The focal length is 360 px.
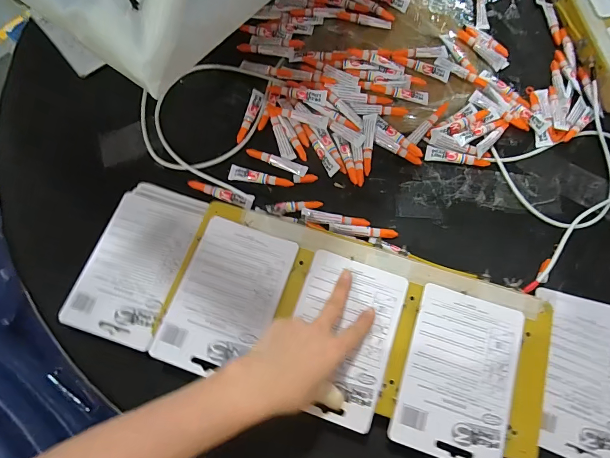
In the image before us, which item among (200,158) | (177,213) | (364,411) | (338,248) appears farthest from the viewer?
(200,158)

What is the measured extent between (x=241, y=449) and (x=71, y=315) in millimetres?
239

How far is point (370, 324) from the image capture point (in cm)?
38.2

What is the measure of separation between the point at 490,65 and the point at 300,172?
1.122 ft

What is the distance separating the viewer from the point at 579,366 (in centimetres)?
39.5

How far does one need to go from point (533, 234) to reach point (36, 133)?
2.244 feet

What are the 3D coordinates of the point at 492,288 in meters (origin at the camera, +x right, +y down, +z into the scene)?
(0.213, 0.068, 0.396)

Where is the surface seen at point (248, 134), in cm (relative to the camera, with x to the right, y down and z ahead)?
(-7.7, -13.1, 50.8)

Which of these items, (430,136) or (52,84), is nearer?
(430,136)

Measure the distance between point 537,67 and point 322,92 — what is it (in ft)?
1.123

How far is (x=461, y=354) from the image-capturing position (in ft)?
1.228

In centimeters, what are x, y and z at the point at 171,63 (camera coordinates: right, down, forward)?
(-12.1, -15.1, 34.0)

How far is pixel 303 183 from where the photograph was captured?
48.2 centimetres

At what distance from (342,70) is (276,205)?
0.232 m

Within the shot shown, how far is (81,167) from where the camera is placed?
0.505 metres

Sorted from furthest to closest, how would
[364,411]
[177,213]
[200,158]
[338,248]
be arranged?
[200,158], [177,213], [338,248], [364,411]

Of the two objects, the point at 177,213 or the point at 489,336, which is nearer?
the point at 489,336

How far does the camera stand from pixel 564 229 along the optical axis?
44.3 cm

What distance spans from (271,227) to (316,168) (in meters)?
0.116

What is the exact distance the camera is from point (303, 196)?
0.473 m

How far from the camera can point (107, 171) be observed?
0.504m

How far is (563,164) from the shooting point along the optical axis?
47.8cm

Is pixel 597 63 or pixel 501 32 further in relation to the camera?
pixel 501 32
